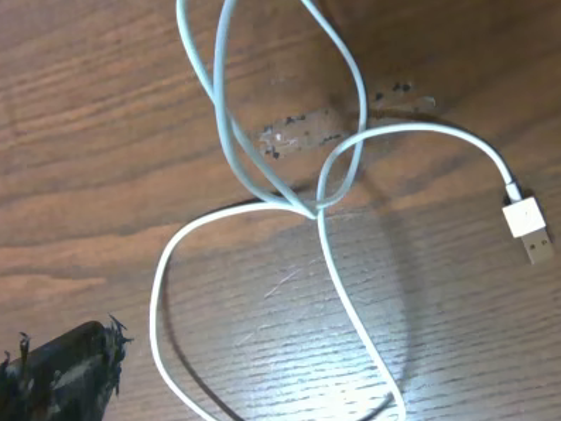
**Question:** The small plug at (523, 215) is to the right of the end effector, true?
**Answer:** yes

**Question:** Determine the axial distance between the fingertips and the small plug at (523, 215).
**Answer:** Looks like 3.9 inches.

